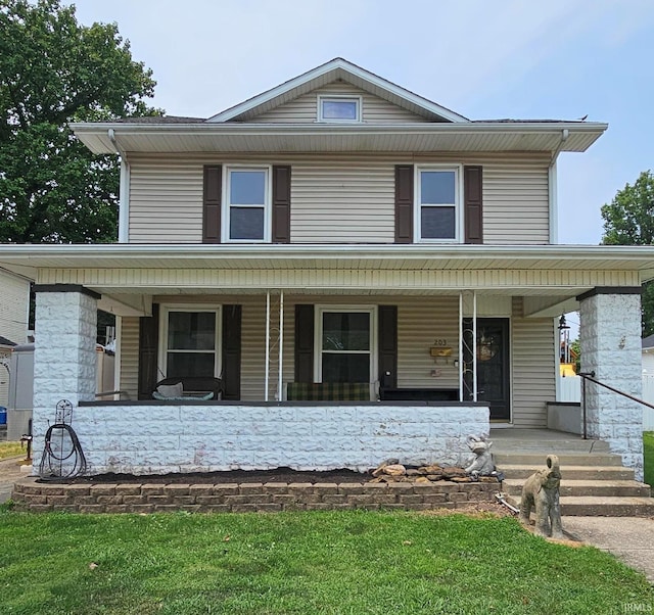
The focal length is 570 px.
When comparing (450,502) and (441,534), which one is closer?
(441,534)

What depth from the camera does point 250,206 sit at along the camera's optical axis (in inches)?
379

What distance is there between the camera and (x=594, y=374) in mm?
7562

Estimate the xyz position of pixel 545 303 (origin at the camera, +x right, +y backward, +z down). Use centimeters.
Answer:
(336, -880, -6)

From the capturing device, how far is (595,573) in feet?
14.1

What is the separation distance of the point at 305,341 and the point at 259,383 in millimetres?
1059

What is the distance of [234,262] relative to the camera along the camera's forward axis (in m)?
7.36

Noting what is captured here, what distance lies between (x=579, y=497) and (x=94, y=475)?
5854 millimetres

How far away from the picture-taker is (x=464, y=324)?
985 cm

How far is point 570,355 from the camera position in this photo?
2617cm

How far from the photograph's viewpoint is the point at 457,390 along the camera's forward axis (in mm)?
9523

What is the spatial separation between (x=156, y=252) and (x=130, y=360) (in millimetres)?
3283

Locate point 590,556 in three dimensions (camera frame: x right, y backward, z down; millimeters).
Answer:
(2157, -4684, 2040)

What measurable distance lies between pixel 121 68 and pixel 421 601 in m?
25.1

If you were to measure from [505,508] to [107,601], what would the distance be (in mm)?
4127

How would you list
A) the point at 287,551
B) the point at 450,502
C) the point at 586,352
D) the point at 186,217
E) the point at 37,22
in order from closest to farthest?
the point at 287,551, the point at 450,502, the point at 586,352, the point at 186,217, the point at 37,22

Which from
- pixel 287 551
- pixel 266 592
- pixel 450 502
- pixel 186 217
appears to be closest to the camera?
pixel 266 592

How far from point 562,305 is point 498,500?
3.56m

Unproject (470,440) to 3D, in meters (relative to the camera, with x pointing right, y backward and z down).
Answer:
(1.76, -7.01, 1.64)

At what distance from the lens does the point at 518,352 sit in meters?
9.77

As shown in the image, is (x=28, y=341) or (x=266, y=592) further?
(x=28, y=341)

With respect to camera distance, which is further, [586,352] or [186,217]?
[186,217]

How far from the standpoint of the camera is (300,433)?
730 centimetres
